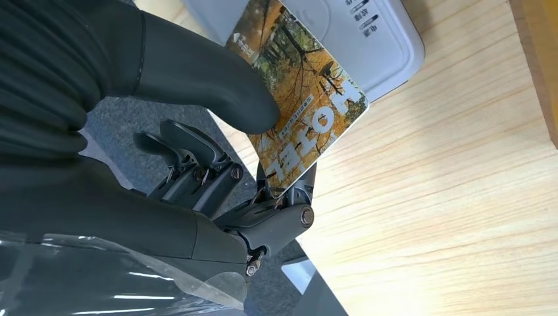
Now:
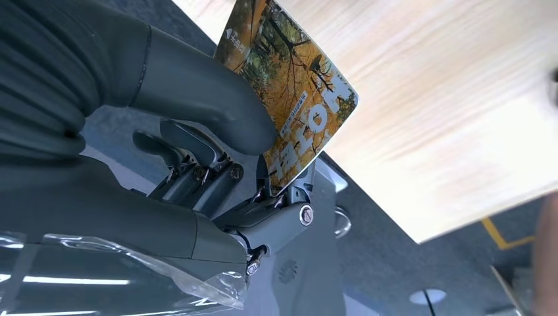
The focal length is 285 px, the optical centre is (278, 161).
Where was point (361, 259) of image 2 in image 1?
out of view
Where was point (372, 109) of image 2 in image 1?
[436, 296]
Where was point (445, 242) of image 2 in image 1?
out of view
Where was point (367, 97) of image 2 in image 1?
[434, 281]
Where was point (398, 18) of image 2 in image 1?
[510, 206]
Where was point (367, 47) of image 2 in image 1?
[451, 226]
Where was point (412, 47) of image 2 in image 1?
[523, 246]
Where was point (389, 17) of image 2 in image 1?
[496, 201]
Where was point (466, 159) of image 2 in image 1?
out of view
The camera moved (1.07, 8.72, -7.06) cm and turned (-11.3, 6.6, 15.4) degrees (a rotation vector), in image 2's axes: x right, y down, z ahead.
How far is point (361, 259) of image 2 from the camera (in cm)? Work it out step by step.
Match in image 1: out of view, so can't triangulate
Depth: about 211.2 cm
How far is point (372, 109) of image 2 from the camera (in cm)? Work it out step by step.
Match in image 1: (436, 296)
Lens distortion: small
With the camera's turn undone = (436, 296) rotated by (11.3, -6.6, -15.4) degrees = (408, 191)
Shift in y = 191 - 109 = 82 px
Pixels from centre = 191 - 161 = 30 px
Depth = (focal length * move down - pixels from centre * move ahead) / shift = (285 * 8.72 - 30 * (-7.06)) / 82 = (2485.2 - (-211.8)) / 82 = 2697 / 82 = 32.9 cm
